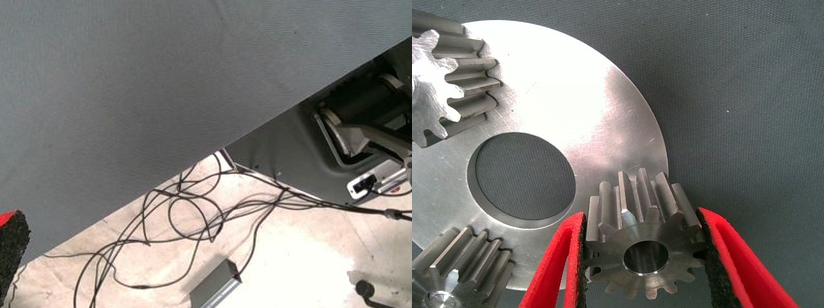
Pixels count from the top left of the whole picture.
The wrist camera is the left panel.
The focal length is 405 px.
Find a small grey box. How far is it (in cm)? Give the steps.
Position in the image: (215, 289)
Opposite edges: (202, 279), (223, 298)
Apparent size = √((223 − 202)² + (298 − 279)²) = 28 px
Physical size ≈ 10.4 cm
Depth = focal length × physical size / apparent size = 405 × 10.4 / 28 = 150.4 cm
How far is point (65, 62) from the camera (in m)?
0.22
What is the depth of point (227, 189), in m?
1.34
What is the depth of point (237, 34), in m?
0.23
